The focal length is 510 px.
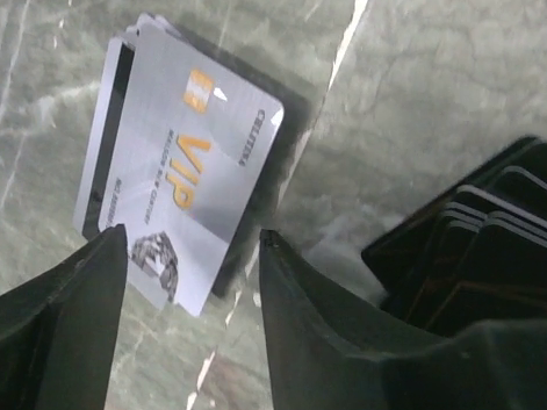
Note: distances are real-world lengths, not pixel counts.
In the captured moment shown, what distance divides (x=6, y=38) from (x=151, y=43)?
9.9cm

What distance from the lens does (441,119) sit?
0.120 meters

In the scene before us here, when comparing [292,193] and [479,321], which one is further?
[292,193]

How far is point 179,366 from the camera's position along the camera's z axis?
208 millimetres

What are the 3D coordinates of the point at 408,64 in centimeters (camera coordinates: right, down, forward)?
(3.1, -3.3, 12.0)

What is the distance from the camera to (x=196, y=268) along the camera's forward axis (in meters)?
0.168

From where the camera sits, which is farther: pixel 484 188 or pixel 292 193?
pixel 292 193

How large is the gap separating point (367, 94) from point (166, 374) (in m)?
0.150

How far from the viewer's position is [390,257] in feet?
0.452

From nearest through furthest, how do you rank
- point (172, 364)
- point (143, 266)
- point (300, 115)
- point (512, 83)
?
point (512, 83) → point (300, 115) → point (143, 266) → point (172, 364)

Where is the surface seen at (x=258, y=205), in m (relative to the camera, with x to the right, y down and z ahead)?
(-0.005, 0.000, 0.157)

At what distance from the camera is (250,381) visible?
0.187 m

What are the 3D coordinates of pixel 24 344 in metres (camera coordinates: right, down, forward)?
(-0.035, 0.020, 0.068)

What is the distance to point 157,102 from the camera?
152mm

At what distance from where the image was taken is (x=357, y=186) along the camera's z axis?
0.138m

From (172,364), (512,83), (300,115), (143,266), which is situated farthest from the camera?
(172,364)

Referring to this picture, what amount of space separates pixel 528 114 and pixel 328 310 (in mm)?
62

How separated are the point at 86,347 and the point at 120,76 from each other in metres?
0.091

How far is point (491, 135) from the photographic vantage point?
0.380ft

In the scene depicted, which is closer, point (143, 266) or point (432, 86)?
point (432, 86)

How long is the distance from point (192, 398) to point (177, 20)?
150 millimetres

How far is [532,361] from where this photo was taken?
0.113 feet

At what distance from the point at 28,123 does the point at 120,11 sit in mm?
83
